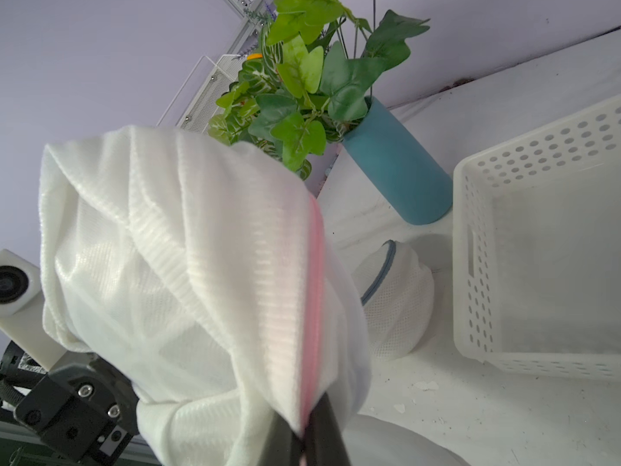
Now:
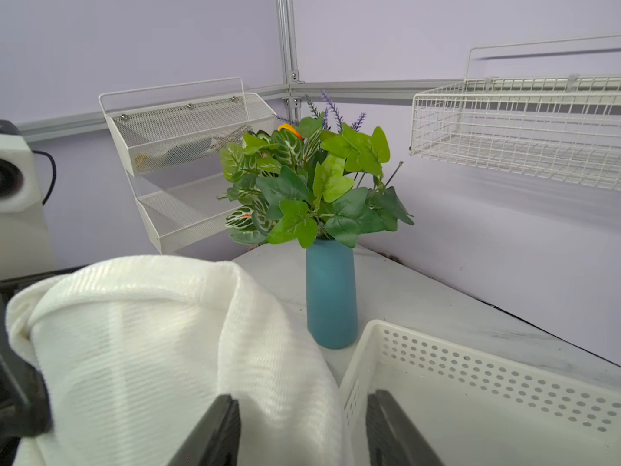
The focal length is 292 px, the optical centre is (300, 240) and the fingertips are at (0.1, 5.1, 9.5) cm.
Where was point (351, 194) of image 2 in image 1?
[329, 63]
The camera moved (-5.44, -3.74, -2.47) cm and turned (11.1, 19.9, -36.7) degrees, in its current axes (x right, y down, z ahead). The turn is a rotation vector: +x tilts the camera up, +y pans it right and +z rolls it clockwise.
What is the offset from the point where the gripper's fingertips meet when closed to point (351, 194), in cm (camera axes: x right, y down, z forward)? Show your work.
Match in image 1: (329, 63)
Lens distortion: small, but non-square pixels can throw off triangulation
Depth by eye: about 32.8 cm
Right of the camera: about 5.8 cm
Down from the camera: about -4.8 cm
From the fingertips = (right, down, depth) - fingertips = (5.8, -4.8, 32.8) - (0.1, 5.1, 9.5) = (5.7, -9.9, 23.3) cm
Would the fingertips close on that exact spot? no
